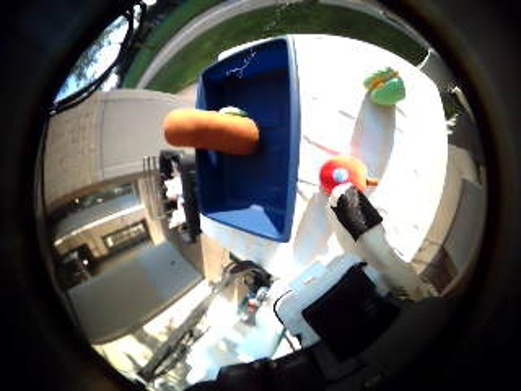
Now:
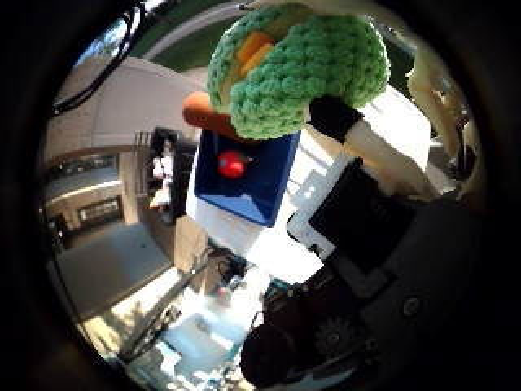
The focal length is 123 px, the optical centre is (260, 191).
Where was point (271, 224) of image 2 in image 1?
[286, 239]
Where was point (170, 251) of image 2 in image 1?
[199, 265]
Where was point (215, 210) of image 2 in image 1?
[228, 229]
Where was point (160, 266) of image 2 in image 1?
[191, 280]
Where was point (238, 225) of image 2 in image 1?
[255, 239]
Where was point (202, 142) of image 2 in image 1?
[198, 160]
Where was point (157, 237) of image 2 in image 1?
[184, 253]
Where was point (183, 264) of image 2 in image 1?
[213, 276]
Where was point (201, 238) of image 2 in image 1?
[226, 250]
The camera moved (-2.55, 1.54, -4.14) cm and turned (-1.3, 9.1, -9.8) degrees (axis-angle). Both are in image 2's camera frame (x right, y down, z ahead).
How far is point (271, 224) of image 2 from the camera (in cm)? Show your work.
In image 1: (286, 239)
Lens distortion: small
With the camera's turn undone = (286, 239) rotated by (1.3, -9.1, 9.8) degrees = (258, 237)
Shift in x = 258 - 271 = -13 px
Pixels from centre = 258 - 260 = -2 px
Depth = (focal length * move right - pixels from centre * move ahead) / shift = (123 * (-2.55) - (-2) * (-4.14)) / (-13) = (-313.65 - 8.28) / (-13) = -321.93 / (-13) = 24.8 cm
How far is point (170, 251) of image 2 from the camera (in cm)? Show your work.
In image 1: (199, 265)
Lens distortion: too large to triangulate
Estimated depth: about 237.2 cm
